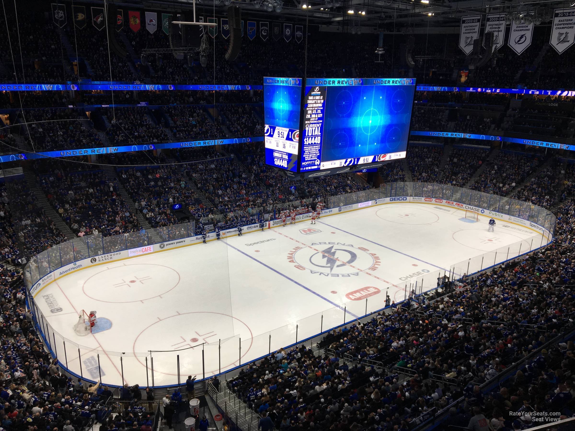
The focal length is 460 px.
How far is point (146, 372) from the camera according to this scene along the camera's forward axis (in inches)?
505

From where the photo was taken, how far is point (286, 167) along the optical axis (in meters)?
20.8

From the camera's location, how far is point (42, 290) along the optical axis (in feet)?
66.4

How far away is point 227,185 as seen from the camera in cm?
3244

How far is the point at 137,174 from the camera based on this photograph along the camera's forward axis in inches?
1204

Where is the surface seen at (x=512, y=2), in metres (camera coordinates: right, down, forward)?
(14.04, -13.31, 28.55)

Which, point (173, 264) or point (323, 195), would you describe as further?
point (323, 195)

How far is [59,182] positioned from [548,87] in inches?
1381

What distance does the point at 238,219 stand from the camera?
29156mm

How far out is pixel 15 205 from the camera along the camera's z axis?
19.9 meters

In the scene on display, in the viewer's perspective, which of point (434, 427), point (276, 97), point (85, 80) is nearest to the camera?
point (434, 427)

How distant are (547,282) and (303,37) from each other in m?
29.1

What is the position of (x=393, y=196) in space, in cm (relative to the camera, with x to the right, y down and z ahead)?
(857, -150, 3709)

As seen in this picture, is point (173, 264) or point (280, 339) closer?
point (280, 339)

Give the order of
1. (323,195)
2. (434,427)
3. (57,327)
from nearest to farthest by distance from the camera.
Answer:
(434,427) < (57,327) < (323,195)

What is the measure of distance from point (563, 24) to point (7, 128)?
30426mm

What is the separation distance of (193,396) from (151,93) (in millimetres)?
27037

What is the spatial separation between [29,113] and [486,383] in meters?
29.1

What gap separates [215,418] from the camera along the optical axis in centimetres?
1168

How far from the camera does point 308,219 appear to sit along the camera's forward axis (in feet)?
106

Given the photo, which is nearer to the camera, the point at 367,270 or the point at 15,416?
the point at 15,416

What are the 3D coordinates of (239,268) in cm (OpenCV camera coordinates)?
(-243, 270, 2342)

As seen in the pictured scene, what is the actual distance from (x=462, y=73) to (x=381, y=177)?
13.8m
